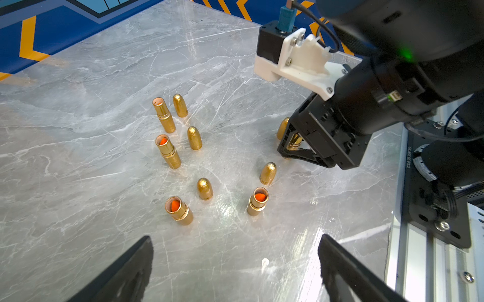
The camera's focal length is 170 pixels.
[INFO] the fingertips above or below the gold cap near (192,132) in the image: below
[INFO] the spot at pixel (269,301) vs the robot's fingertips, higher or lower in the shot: lower
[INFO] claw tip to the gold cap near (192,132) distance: 0.177 m
